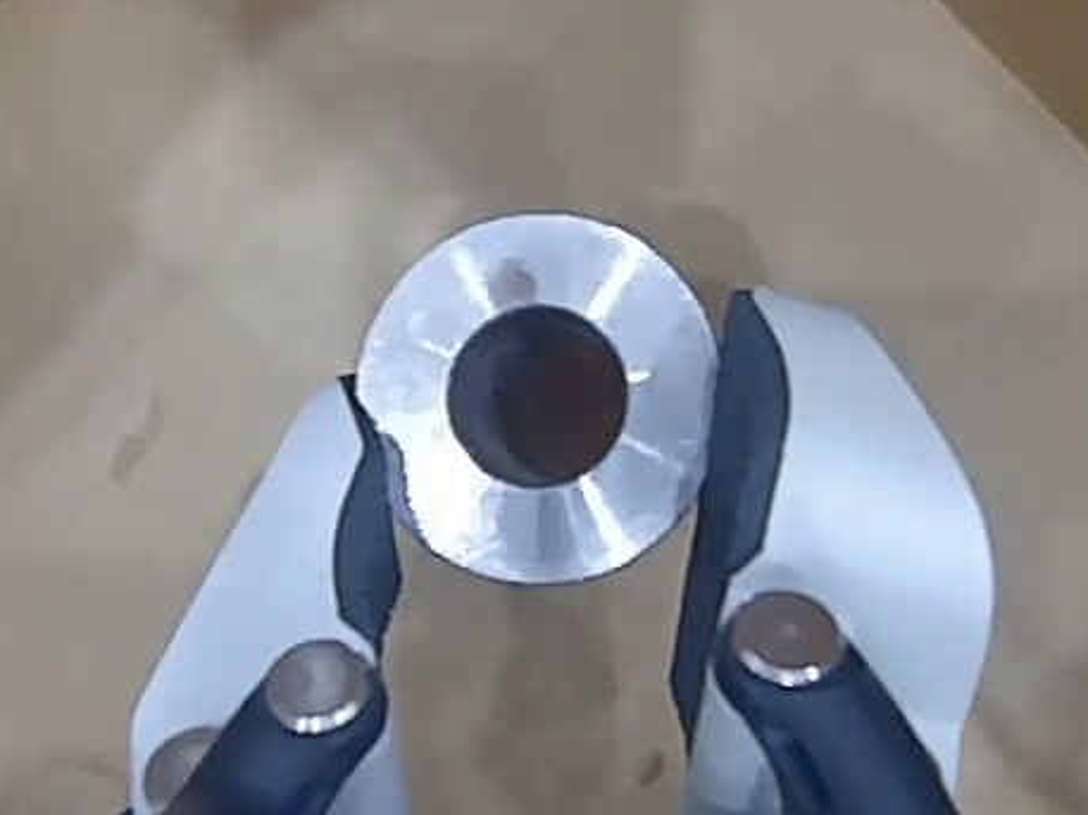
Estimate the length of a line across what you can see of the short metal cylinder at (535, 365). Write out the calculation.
True size ≈ 3.5 cm
Opposite edges: (535, 215), (535, 582)
Apparent size = 582 - 215 = 367 px
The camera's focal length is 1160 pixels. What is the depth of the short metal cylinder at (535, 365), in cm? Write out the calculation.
Distance = focal length · true size / apparent size = 1160 · 3.5 / 367 = 11.1 cm
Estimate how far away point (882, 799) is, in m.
0.073
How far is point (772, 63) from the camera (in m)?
0.174
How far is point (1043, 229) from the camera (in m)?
0.176
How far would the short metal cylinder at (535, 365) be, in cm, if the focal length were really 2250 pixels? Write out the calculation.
Distance = focal length · true size / apparent size = 2250 · 3.5 / 367 = 21.5 cm
